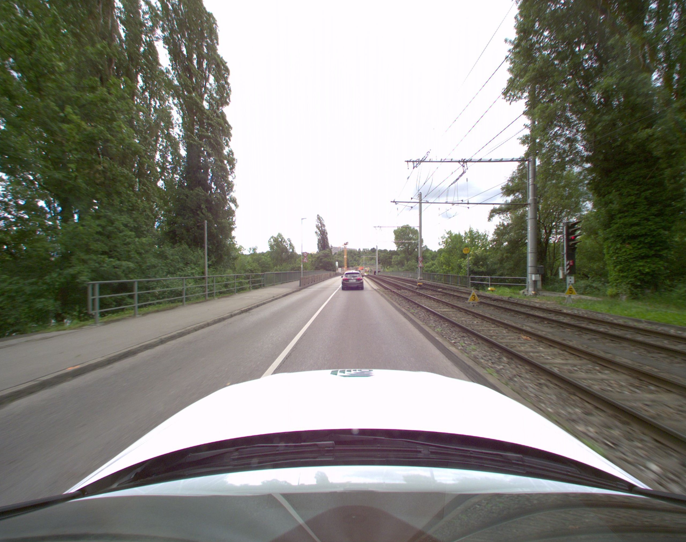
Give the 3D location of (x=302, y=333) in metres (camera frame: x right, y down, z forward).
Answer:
(-1.00, 1.55, 6.53)

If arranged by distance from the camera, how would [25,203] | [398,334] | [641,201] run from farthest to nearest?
[25,203]
[641,201]
[398,334]

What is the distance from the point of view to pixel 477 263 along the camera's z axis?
22766mm

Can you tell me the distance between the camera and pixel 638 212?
10.9 metres

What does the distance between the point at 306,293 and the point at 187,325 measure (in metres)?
11.2

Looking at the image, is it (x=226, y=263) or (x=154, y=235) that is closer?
(x=154, y=235)

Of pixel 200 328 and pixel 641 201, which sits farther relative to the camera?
pixel 641 201

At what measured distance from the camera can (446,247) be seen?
92.9ft

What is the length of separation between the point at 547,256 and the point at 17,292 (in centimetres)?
2776

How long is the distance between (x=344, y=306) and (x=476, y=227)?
2049 centimetres

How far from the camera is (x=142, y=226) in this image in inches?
477

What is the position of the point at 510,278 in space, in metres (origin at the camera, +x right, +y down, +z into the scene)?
(14.17, 0.66, 21.77)

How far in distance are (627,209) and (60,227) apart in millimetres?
22737

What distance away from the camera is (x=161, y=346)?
590cm

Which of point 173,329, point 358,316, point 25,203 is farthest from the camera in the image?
point 25,203

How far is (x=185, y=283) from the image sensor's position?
13.5 m

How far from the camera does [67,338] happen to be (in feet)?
20.0

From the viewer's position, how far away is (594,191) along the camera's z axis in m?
12.6

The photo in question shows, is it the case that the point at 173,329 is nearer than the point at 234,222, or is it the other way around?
the point at 173,329

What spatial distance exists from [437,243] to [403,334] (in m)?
25.0

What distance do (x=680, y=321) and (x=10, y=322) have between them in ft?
67.0

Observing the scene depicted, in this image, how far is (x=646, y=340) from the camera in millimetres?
6035

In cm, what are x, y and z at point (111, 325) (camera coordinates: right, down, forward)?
(-638, 150, 735)
